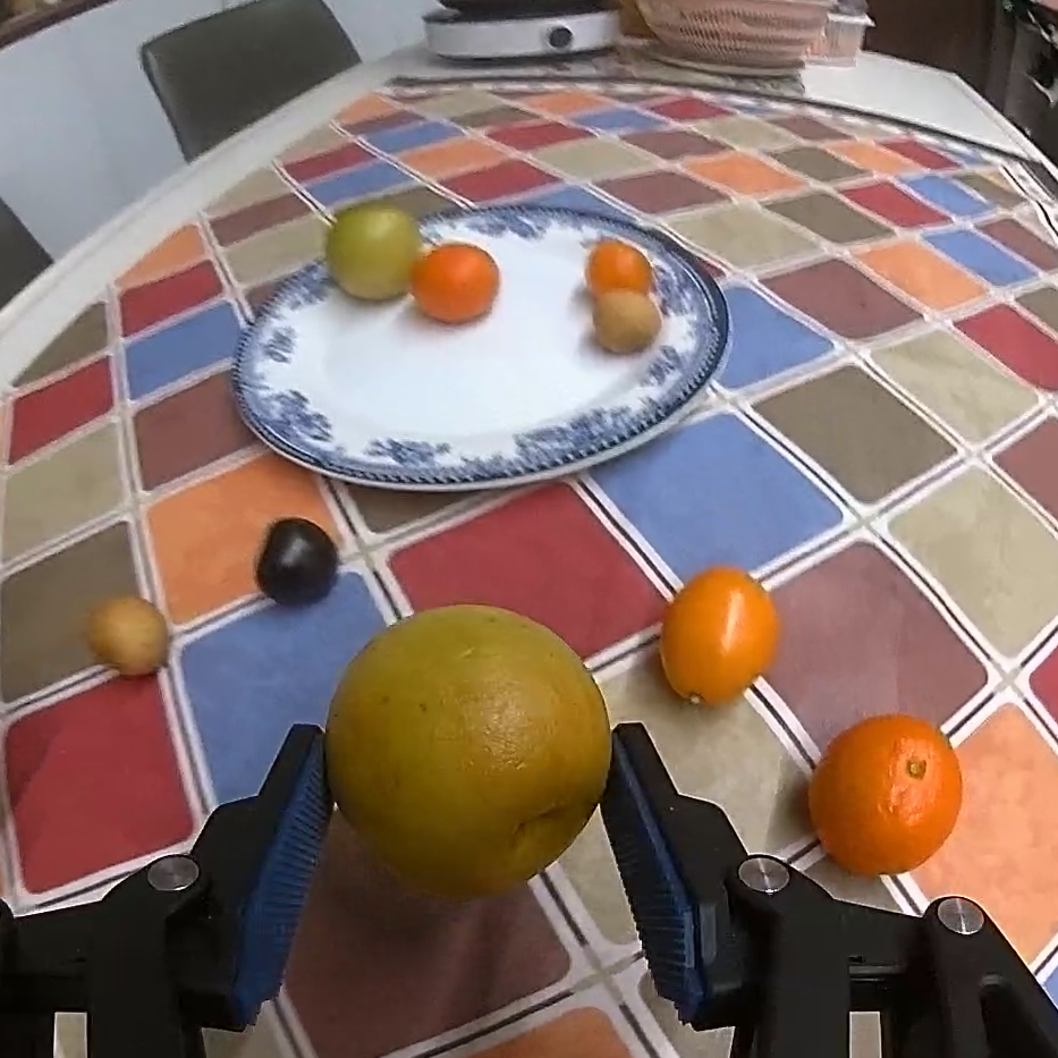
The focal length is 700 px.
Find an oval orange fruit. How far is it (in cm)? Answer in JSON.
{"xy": [720, 635], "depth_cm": 16.7}
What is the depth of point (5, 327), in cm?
41.3
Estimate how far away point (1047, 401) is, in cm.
24.0
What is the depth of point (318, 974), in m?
0.15
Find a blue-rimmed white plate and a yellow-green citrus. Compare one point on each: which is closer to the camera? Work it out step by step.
Blue-rimmed white plate: at (434, 386), depth ~ 27.9 cm
Yellow-green citrus: at (471, 751), depth ~ 9.6 cm
Depths: 9.6 < 27.9
Closer to the camera: yellow-green citrus
